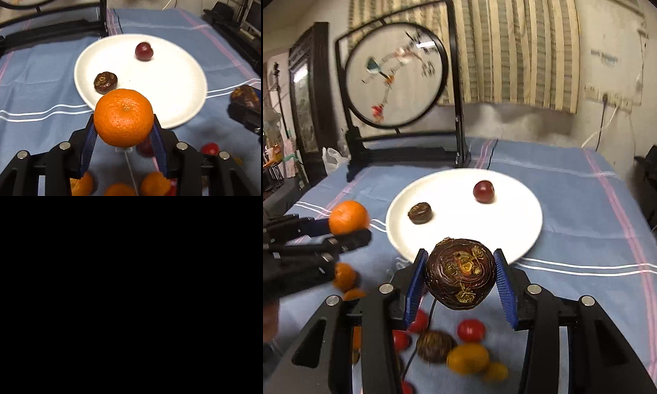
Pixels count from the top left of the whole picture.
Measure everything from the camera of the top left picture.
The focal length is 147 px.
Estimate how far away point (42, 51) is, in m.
0.342
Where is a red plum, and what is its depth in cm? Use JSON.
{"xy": [144, 51], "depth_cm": 30.9}
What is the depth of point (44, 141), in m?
0.187
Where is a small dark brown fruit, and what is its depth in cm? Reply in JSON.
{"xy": [105, 82], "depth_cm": 24.4}
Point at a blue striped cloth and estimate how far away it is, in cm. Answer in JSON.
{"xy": [29, 92], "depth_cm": 25.1}
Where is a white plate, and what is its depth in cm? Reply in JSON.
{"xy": [177, 78], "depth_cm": 29.8}
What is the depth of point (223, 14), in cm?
87.1
